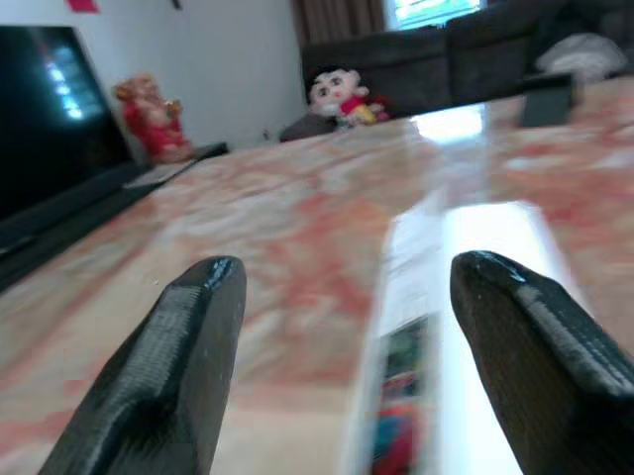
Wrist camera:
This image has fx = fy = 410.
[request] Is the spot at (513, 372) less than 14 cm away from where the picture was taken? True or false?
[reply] True.
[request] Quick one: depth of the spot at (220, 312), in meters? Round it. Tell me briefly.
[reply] The camera is separated from the spot at (220, 312) by 0.08 m.
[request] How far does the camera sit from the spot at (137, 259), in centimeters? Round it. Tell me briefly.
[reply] From the lens, the spot at (137, 259) is about 49 cm away.
